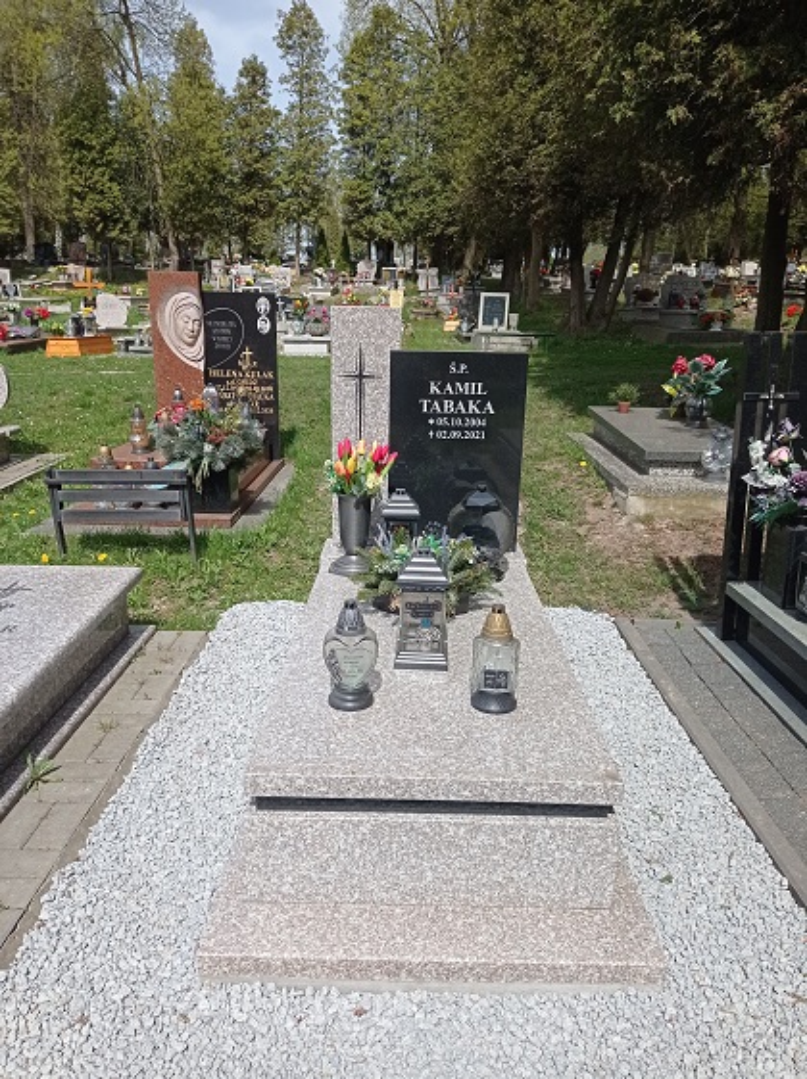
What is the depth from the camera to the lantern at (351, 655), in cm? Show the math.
Opposite edges: (350, 599), (350, 712)
True size across the line of sight ~ 29.5 cm
Apparent size = 712 - 599 = 113 px
Focal length ~ 870 px
Depth = focal length * true size / apparent size = 870 * 29.5 / 113 = 227.1 cm
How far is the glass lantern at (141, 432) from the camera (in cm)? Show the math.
Opposite edges: (140, 406), (140, 453)
True size across the line of sight ~ 31.0 cm
Apparent size = 453 - 406 = 47 px
Depth = focal length * true size / apparent size = 870 * 31.0 / 47 = 573.8 cm
